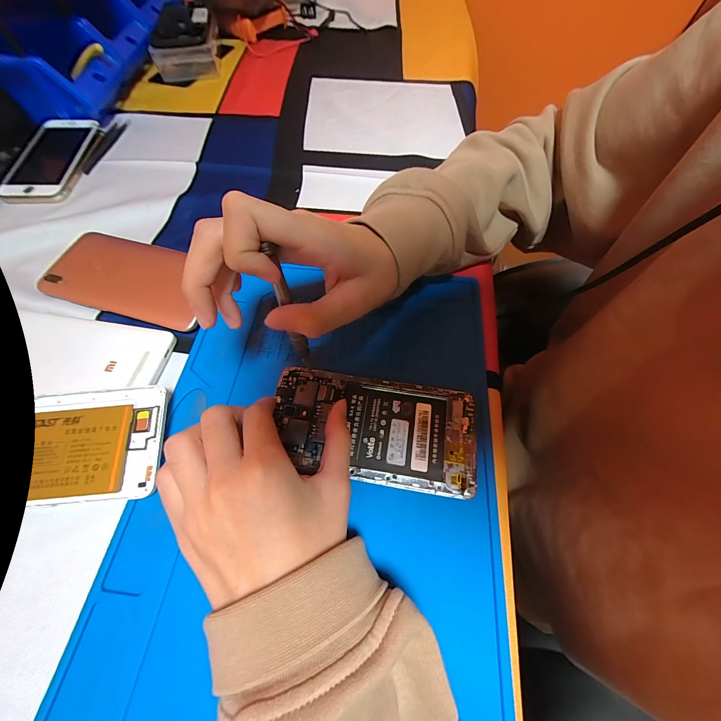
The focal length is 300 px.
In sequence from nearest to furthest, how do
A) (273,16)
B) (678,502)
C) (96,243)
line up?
(678,502), (96,243), (273,16)

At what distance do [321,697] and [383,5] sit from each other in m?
1.03

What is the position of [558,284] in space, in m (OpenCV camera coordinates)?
(0.329, -0.126, 0.505)

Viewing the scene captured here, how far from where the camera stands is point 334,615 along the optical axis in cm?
12.5

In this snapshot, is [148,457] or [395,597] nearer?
[395,597]

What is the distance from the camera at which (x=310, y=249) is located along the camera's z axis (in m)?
0.14

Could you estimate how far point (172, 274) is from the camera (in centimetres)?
26.4

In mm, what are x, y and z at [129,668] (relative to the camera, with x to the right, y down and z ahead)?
(-119, 158, 156)

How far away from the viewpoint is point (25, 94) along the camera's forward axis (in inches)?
14.19

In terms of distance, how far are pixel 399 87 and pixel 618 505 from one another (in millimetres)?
559

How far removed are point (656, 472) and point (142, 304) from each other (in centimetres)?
40.1

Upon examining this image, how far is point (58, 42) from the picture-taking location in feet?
1.28

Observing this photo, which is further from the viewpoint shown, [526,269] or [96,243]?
[526,269]

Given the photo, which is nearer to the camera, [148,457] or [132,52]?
[148,457]

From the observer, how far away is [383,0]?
2.084ft

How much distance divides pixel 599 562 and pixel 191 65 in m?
0.73

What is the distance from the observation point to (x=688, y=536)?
0.17m

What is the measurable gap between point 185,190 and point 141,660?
1.290ft

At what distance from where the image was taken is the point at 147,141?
41.0cm

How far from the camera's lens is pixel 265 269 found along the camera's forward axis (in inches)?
5.48

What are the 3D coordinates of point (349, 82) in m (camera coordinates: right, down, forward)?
(-0.015, -0.409, 0.448)

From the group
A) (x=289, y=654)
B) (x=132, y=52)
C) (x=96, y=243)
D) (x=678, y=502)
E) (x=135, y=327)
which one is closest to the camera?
(x=289, y=654)

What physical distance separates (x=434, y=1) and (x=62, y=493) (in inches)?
37.00
